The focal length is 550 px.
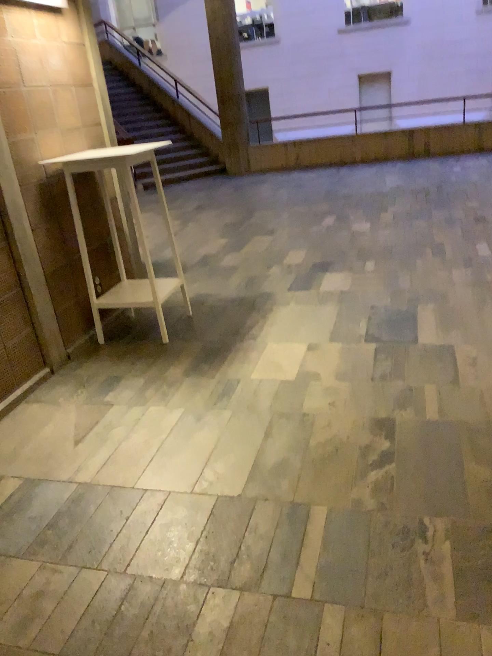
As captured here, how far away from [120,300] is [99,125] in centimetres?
125

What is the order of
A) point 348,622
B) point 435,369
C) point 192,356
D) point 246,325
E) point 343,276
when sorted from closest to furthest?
point 348,622
point 435,369
point 192,356
point 246,325
point 343,276

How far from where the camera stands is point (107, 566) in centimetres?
184

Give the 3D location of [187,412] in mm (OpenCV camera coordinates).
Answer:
(-285, 452, 2686)

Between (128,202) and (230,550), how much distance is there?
7.54 ft

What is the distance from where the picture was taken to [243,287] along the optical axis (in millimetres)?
4219

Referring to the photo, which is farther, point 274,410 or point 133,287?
point 133,287

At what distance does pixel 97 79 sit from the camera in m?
3.84

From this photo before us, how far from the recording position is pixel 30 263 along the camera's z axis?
10.0ft

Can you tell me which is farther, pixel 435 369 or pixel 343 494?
pixel 435 369

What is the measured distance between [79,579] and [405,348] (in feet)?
6.60

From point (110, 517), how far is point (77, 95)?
2754 mm

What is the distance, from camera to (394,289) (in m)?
3.89

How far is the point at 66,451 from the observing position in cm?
250

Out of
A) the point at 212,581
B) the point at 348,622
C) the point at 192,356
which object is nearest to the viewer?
the point at 348,622

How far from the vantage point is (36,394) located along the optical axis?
10.00ft

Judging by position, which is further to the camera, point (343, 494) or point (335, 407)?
point (335, 407)

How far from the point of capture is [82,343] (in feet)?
11.7

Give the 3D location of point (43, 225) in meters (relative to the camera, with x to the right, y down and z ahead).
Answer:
(-1.19, -0.56, 3.23)

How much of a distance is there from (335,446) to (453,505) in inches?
21.3

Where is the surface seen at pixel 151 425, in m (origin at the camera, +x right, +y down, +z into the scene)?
(-0.45, 0.50, 2.62)

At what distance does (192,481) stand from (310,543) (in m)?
0.59

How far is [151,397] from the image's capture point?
2.88m
